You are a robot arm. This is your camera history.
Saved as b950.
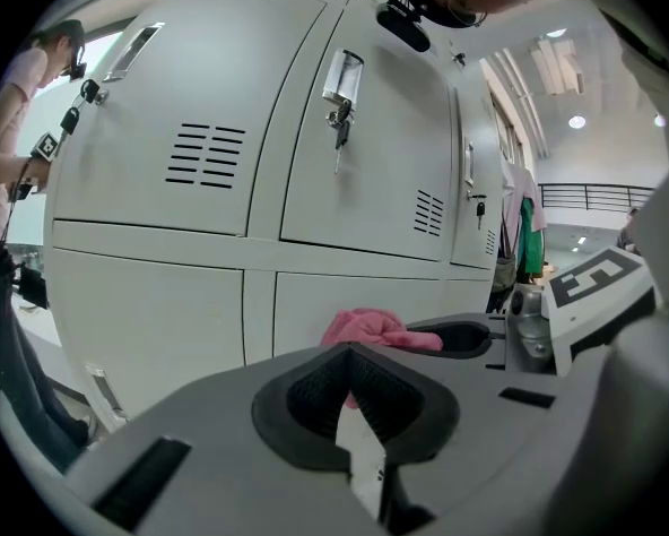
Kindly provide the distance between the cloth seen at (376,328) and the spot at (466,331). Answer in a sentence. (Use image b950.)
It comes to 82 millimeters.

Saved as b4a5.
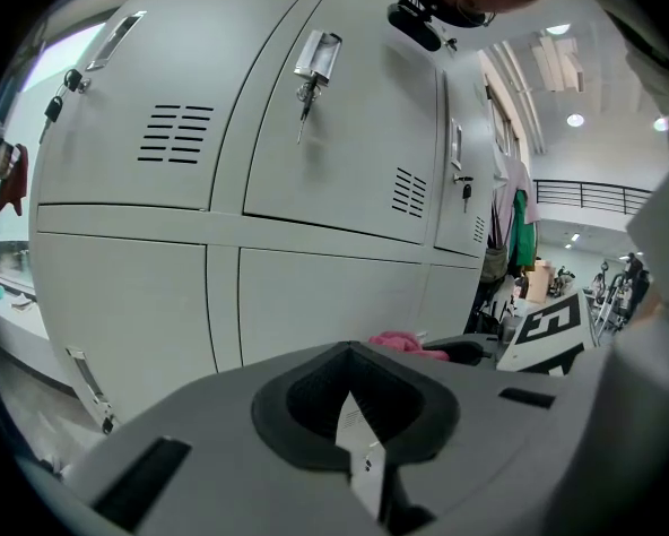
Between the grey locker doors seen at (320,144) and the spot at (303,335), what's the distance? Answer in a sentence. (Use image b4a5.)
They're about 221 millimeters apart.

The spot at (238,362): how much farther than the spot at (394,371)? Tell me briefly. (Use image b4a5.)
by 102 millimeters

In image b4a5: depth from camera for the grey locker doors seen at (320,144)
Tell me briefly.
157 millimeters, roughly.

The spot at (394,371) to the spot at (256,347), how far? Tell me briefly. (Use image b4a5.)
Straight line: 166 millimeters.

